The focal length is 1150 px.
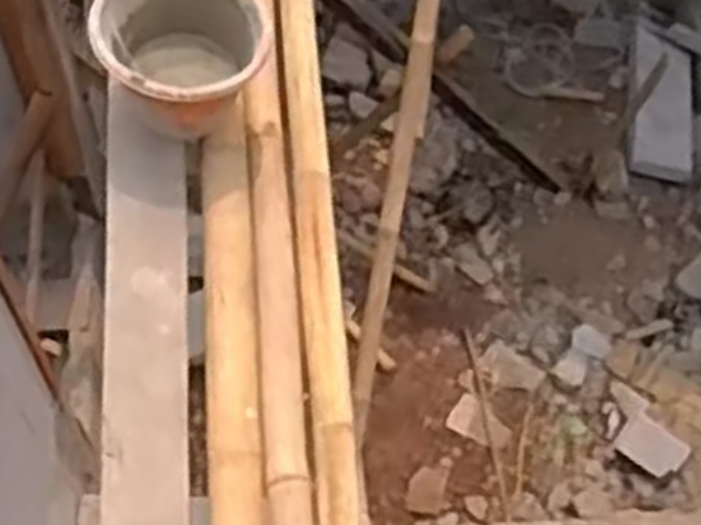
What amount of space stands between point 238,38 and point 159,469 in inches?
24.61

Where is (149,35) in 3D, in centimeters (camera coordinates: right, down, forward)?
(-29.3, -32.8, 167.9)

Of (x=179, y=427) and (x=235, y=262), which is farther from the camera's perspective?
(x=235, y=262)

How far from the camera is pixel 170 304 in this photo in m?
1.61

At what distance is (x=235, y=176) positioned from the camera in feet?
5.60

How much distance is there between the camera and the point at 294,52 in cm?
179.5

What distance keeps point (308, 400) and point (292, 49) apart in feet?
1.86

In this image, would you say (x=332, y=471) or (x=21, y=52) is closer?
(x=332, y=471)

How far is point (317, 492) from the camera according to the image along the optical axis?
148.9 cm

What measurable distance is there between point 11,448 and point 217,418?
855mm

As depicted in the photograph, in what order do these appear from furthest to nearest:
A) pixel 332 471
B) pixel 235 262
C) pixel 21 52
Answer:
pixel 21 52 > pixel 235 262 > pixel 332 471

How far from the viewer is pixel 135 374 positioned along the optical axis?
1.53 m

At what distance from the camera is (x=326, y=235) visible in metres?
1.68

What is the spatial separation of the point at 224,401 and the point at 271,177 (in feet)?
1.17

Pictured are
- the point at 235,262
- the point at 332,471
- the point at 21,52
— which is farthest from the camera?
the point at 21,52

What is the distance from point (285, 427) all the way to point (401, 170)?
1492 millimetres

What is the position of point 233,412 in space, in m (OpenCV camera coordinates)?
(-0.157, 0.202, 1.541)

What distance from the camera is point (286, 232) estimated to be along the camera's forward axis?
167.4 cm

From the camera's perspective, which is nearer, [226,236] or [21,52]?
[226,236]

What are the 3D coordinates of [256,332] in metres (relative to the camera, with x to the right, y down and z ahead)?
(-0.132, 0.098, 1.605)

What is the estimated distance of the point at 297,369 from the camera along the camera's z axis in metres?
1.58

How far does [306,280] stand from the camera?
1.64 m

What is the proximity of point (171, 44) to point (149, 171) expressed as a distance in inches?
7.80
